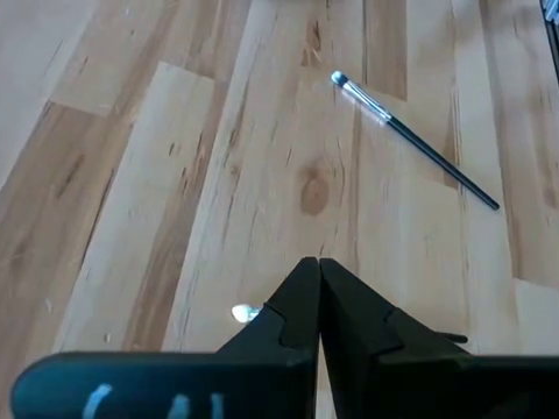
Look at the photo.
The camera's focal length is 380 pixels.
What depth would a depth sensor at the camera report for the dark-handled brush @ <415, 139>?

Roughly 26.8 centimetres from the viewpoint.

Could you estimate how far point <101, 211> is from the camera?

Close to 18.5 centimetres.

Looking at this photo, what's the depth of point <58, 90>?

I'd say 20.0 centimetres.

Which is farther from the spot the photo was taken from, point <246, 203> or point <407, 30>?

Point <407, 30>, I'd say.

